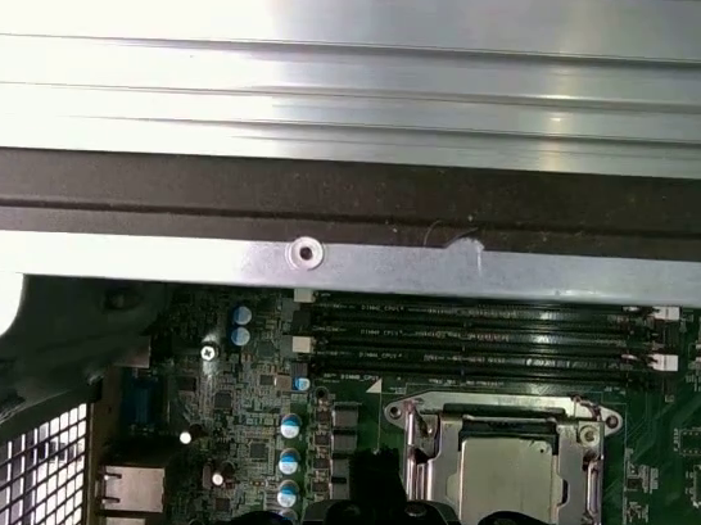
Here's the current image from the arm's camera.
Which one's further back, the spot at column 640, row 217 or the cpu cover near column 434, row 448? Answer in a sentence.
As for the spot at column 640, row 217 and the cpu cover near column 434, row 448, the farther away is the cpu cover near column 434, row 448.
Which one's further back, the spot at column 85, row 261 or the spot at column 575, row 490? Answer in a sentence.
As for the spot at column 85, row 261 and the spot at column 575, row 490, the farther away is the spot at column 575, row 490.
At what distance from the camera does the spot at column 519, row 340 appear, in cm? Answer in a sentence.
The spot at column 519, row 340 appears at a camera distance of 22.3 centimeters.
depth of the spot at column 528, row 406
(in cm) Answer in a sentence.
The depth of the spot at column 528, row 406 is 22.2 centimeters.
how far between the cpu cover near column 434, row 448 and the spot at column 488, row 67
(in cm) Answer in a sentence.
Taking depth into account, the cpu cover near column 434, row 448 and the spot at column 488, row 67 are 18.2 centimeters apart.
